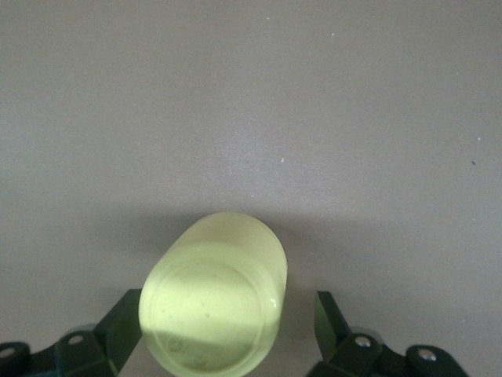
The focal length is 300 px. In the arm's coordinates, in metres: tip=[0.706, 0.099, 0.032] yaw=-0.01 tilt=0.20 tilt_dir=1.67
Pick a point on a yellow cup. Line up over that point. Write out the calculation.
Yellow cup: pixel (214, 302)
Going straight down, the gripper lands at: (233, 300)
Gap right in the image ≈ -0.002 m
Gap up in the image ≈ 0.014 m
Image right, in the arm's axes = (cos(yaw), sin(yaw)) = (cos(-0.01), sin(-0.01)) = (1.000, -0.010)
Image up, in the arm's axes = (-sin(yaw), cos(yaw)) = (0.010, 1.000)
Move = gap right * image right + gap up * image up = -0.002 * (1.000, -0.010) + 0.014 * (0.010, 1.000) = (-0.002, 0.014) m
Goal = tip + move = (0.706, 0.099) + (-0.002, 0.014) = (0.704, 0.113) m
Distance to move = sqrt((-0.002)^2 + 0.014^2) = 0.014 m
Lined up to begin with (within 0.02 m)? 0.014 < 0.02, so yes
